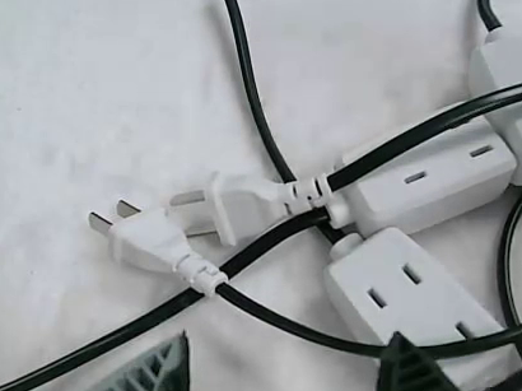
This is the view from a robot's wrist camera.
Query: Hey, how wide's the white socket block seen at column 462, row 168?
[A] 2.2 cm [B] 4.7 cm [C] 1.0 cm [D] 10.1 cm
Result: [A] 2.2 cm
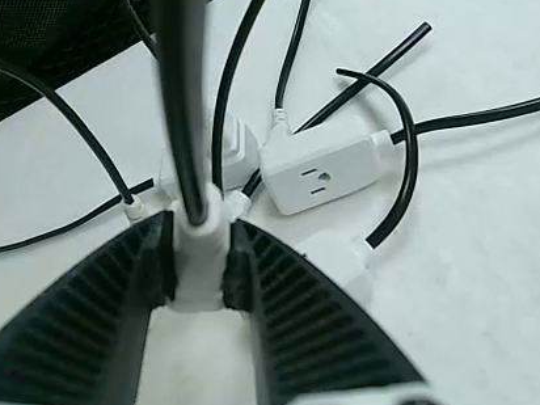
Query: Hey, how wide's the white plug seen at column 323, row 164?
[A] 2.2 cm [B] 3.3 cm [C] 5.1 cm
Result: [B] 3.3 cm
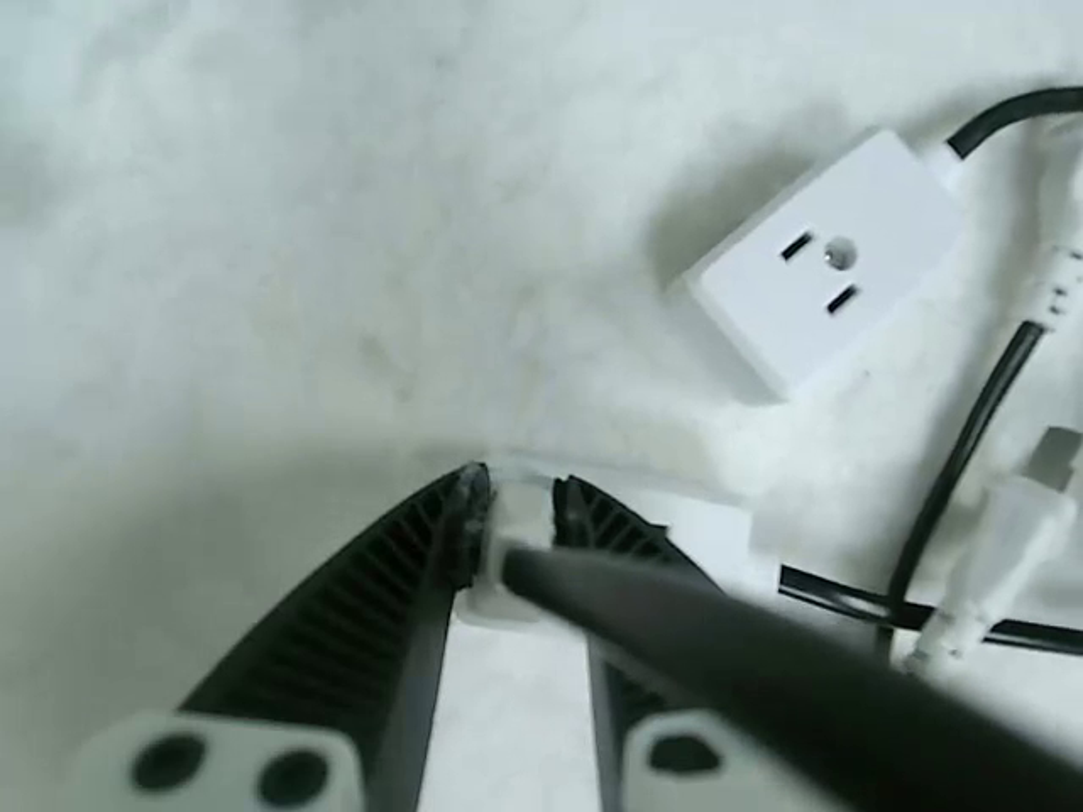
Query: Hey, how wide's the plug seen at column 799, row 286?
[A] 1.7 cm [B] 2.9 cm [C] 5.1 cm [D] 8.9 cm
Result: [B] 2.9 cm
